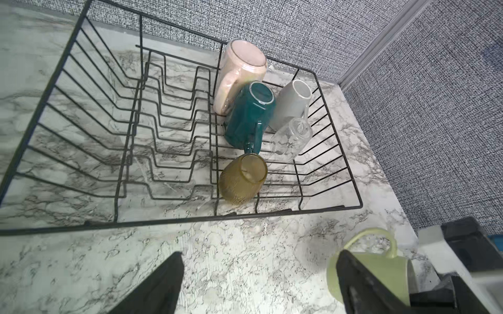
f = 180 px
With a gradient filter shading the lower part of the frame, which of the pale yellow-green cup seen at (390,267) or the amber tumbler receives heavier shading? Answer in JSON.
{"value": "the pale yellow-green cup"}
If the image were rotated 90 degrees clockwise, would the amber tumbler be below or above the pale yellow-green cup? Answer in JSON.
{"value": "above"}
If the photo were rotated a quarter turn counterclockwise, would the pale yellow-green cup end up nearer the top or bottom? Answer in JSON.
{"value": "top"}
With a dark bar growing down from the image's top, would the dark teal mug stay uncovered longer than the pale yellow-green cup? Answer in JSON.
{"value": "no"}
